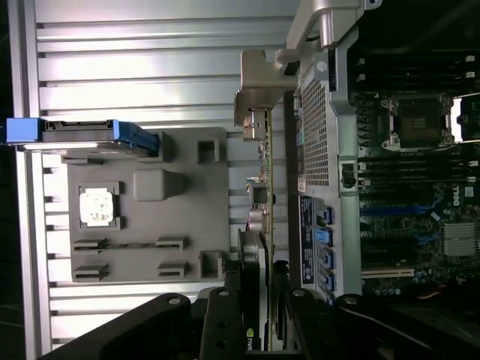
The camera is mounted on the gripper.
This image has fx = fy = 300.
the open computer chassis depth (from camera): 15in
